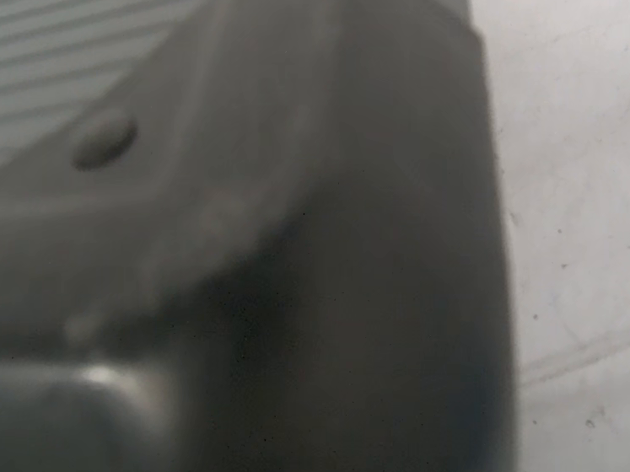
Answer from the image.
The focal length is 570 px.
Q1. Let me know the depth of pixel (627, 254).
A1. 0.163 metres

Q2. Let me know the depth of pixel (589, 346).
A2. 0.154 metres

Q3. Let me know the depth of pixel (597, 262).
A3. 0.164 metres

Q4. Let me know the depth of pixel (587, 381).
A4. 0.150 metres

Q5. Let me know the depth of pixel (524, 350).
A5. 0.158 metres

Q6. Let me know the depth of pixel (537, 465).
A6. 0.144 metres

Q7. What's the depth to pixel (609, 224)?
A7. 0.168 metres

